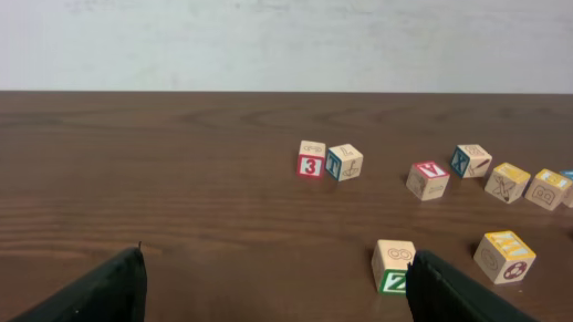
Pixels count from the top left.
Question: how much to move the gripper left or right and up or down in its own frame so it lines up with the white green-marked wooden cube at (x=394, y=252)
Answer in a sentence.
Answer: To line the gripper up with the white green-marked wooden cube at (x=394, y=252) in its own frame, it should move 9.2 cm right and 13.2 cm down.

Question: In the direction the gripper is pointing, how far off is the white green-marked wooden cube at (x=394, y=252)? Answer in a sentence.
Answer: Along the gripper's pointing direction, the white green-marked wooden cube at (x=394, y=252) lies ahead of the fingertips by 14.5 cm.

